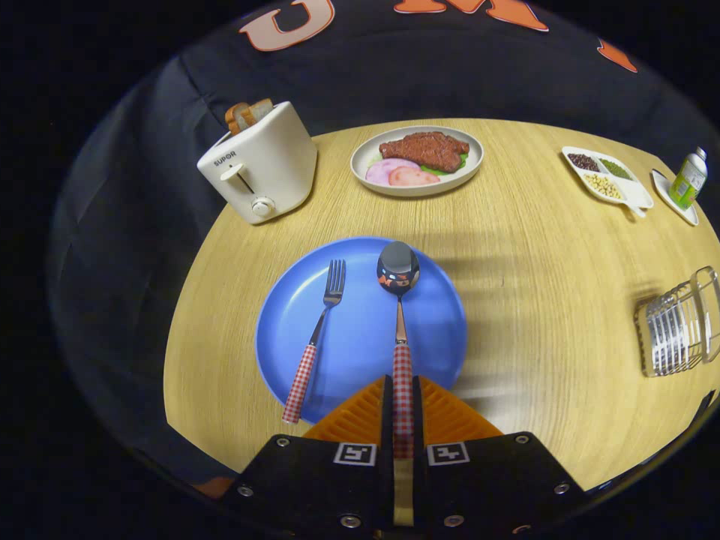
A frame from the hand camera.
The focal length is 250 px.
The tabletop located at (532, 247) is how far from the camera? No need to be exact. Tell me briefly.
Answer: The camera is 0.22 m from the tabletop located at (532, 247).
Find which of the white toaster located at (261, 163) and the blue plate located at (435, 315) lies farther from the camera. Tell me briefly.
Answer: The white toaster.
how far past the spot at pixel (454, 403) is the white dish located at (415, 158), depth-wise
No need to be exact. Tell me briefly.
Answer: I'd say 0.24 m.
